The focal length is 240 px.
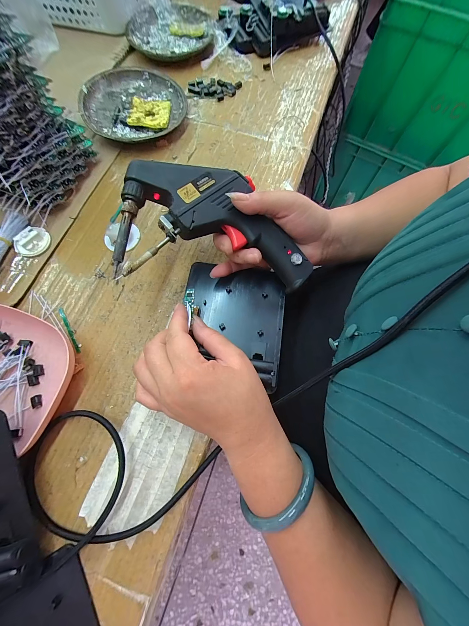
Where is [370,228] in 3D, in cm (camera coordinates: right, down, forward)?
(15.2, -9.4, 27.3)

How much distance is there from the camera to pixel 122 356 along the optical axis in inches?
10.13

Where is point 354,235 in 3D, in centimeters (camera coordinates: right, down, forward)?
(13.1, -8.4, 26.7)

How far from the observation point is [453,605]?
9.7cm

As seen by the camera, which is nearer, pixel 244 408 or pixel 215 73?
pixel 244 408

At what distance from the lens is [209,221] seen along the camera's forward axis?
0.222m

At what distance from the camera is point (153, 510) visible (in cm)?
21.2

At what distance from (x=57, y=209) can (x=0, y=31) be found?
151 mm

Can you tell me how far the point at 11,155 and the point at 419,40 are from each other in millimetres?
989

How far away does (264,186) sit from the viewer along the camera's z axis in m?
0.332

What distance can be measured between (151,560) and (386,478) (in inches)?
7.91

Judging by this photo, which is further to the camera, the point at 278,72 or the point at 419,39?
the point at 419,39

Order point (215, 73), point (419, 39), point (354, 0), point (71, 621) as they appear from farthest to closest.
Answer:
point (419, 39) → point (354, 0) → point (215, 73) → point (71, 621)

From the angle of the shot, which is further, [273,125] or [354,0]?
[354,0]

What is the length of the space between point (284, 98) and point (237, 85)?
78 millimetres

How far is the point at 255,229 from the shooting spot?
9.35 inches

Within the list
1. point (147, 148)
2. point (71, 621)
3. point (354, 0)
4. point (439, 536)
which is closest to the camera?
point (439, 536)

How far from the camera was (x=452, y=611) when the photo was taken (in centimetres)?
9.7

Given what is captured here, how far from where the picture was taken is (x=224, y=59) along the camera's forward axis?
16.31 inches

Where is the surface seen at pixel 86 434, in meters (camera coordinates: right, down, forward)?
(-0.141, 0.115, 0.232)

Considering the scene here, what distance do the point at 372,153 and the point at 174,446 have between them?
46.19 inches

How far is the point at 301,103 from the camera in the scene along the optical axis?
377 millimetres

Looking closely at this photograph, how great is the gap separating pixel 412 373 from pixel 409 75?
39.70 inches
